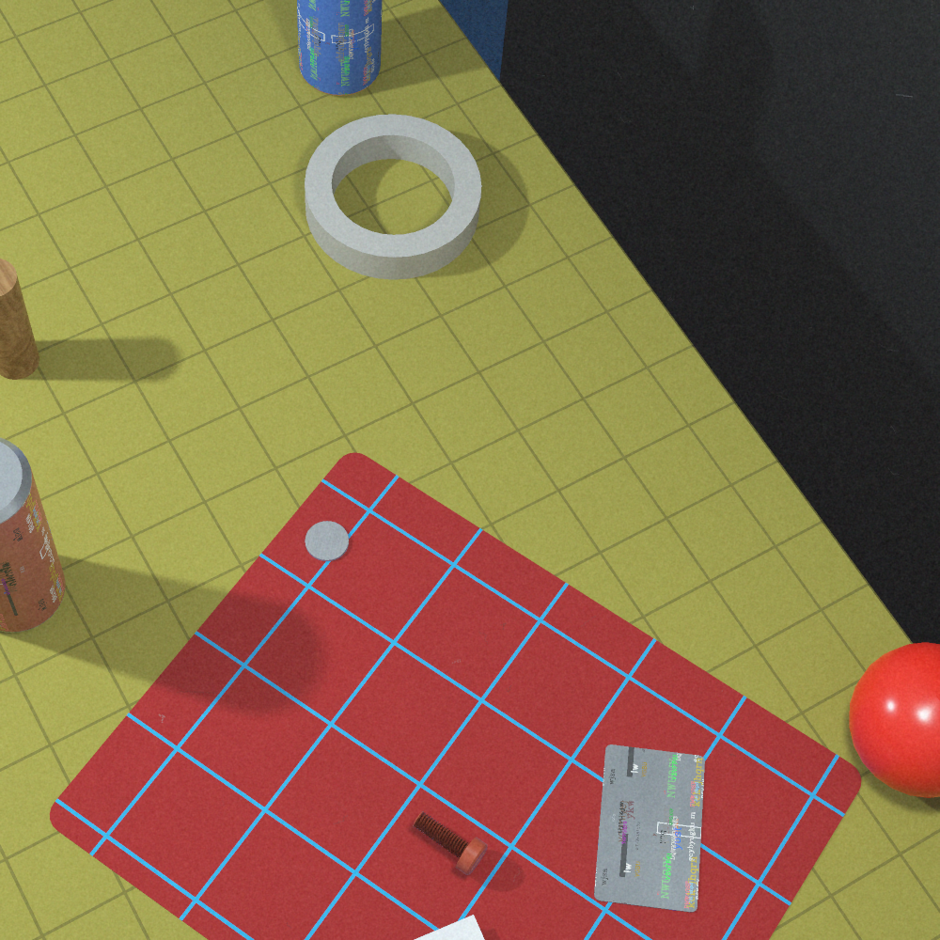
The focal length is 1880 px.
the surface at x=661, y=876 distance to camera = 982 millimeters.
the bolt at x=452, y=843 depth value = 972 millimeters.
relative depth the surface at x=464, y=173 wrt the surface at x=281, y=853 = 186 millimeters.
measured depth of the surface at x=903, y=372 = 1372 millimeters.
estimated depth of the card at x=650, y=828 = 994 millimeters.
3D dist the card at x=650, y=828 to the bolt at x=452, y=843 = 107 millimeters.
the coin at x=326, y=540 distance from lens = 1062 millimeters.
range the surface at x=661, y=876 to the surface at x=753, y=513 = 225 millimeters.
